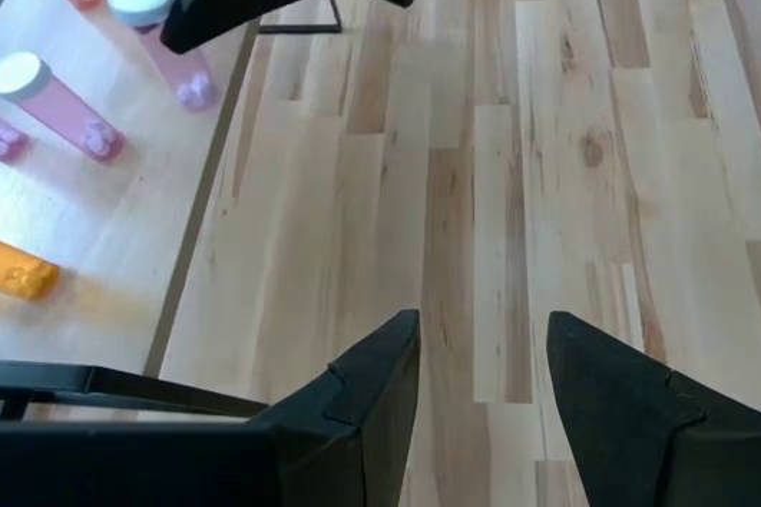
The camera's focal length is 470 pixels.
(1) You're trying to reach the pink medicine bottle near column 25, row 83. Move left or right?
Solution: left
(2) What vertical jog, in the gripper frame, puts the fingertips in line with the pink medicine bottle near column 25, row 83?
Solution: up: 5.7 centimeters
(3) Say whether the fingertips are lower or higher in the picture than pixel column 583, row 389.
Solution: higher
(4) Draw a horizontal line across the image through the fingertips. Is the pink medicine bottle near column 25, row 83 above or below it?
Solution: above
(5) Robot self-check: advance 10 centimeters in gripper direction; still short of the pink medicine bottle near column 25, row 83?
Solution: yes
